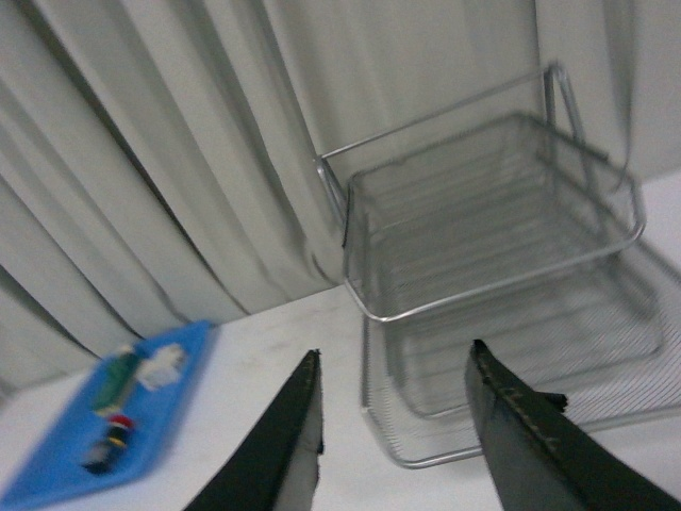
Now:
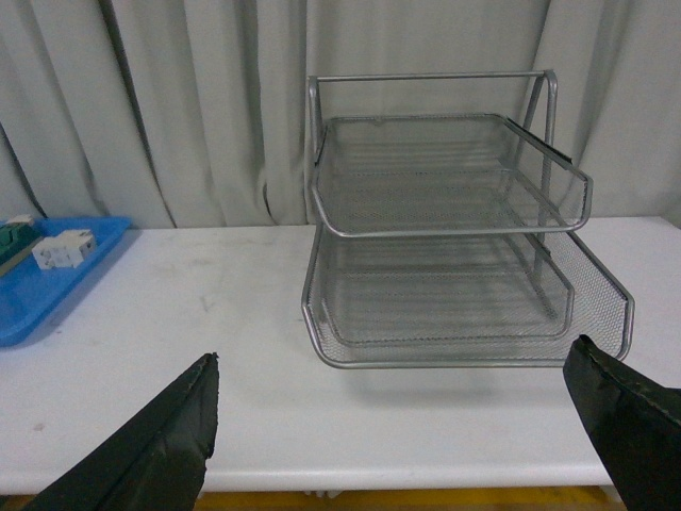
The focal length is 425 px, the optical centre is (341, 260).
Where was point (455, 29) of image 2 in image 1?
[444, 48]
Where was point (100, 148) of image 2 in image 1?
[164, 270]
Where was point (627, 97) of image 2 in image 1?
[661, 40]
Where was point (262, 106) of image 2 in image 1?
[285, 190]
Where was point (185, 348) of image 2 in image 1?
hidden
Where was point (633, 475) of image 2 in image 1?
on the gripper
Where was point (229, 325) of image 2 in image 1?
hidden
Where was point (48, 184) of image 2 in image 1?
[135, 312]
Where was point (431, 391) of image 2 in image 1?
hidden
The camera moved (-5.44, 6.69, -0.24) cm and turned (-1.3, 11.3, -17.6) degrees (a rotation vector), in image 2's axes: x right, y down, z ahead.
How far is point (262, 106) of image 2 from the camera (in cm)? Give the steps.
Match in image 1: (285, 190)
Lens distortion: small
With the camera's turn undone = (285, 190) rotated by (1.3, -11.3, 17.6) degrees = (224, 150)
Parallax in y = 150 - 106 = 44 px
Pixels from centre = 150 - 260 = -110 px
Depth = (focal length * move down - pixels from centre * move ahead) / parallax = (425 * 6.69 - (-110) * (-0.24)) / 44 = (2843.25 - 26.4) / 44 = 2816.85 / 44 = 64.0 cm
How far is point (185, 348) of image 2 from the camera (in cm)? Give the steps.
Match in image 1: hidden, so can't triangulate
Depth: about 50.4 cm
